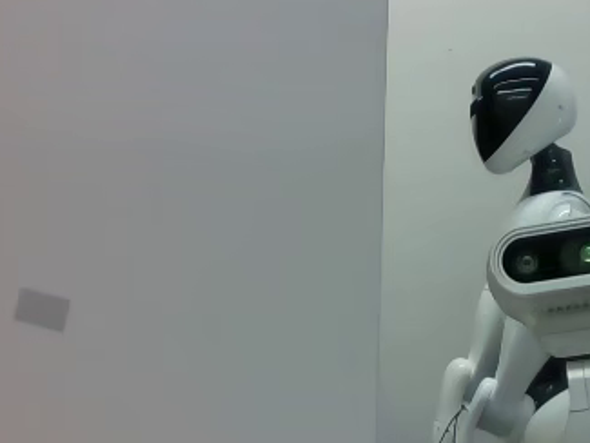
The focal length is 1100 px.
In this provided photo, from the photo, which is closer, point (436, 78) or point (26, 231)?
point (26, 231)

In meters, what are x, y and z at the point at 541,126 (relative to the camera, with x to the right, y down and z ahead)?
(0.435, -0.169, 1.940)

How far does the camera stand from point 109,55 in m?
0.691

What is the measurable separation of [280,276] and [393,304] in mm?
1771

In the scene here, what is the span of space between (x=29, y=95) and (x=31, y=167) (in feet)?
0.143

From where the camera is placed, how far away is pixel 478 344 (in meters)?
2.094

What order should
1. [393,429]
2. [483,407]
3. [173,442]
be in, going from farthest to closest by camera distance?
1. [393,429]
2. [483,407]
3. [173,442]

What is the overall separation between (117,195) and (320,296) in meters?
0.138

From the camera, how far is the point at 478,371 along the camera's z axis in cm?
206.8

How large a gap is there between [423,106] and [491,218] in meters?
0.290

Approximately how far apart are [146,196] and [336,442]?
7.48 inches

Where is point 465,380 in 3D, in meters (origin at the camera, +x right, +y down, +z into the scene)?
(0.325, 0.303, 2.080)

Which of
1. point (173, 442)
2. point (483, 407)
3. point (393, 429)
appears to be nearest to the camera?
point (173, 442)

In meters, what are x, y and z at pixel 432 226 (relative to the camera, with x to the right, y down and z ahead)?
(0.305, 0.009, 2.434)

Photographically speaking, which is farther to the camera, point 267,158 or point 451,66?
point 451,66

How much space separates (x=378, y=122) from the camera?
68.4 cm

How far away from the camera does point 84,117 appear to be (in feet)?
2.264

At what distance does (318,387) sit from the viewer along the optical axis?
26.57 inches

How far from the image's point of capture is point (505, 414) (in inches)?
68.87

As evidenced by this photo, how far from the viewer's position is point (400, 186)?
7.986 ft

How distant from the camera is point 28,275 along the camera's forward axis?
68.8 centimetres

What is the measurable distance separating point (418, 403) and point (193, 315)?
1.822 meters

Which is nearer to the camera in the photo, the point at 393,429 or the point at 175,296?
the point at 175,296
